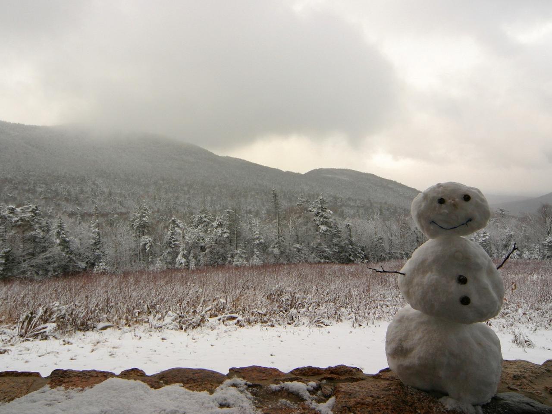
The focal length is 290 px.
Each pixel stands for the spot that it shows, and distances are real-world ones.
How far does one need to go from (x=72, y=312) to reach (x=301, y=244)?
98.2ft

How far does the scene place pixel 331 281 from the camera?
37.2ft

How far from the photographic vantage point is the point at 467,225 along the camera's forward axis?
204cm

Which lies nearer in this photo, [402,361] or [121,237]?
[402,361]

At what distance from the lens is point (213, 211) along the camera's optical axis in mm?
58125

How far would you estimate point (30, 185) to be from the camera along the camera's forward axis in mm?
68375

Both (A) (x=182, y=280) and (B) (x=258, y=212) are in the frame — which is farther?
(B) (x=258, y=212)

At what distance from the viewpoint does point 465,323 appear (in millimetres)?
1929

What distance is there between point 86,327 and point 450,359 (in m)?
6.36

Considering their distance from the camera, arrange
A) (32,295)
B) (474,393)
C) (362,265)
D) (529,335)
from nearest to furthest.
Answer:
(474,393)
(529,335)
(32,295)
(362,265)

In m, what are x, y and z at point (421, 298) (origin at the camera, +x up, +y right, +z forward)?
(-0.63, 1.00, 2.01)

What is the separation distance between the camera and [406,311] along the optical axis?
232 centimetres

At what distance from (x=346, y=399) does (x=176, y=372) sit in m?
1.46

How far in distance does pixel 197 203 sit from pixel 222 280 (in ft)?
220

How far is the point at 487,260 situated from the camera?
80.0 inches

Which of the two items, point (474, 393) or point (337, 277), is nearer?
point (474, 393)

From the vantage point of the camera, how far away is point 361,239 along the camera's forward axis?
1503 inches

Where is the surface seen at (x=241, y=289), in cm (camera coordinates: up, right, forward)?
(-259, -109, 921)

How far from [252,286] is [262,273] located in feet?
15.2

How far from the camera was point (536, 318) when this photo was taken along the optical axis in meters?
6.87

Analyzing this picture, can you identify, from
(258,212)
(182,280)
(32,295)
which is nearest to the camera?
(32,295)

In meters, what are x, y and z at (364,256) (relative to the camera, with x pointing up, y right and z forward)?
(-5.64, 9.98, 33.09)

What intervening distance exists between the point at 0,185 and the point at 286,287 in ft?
274
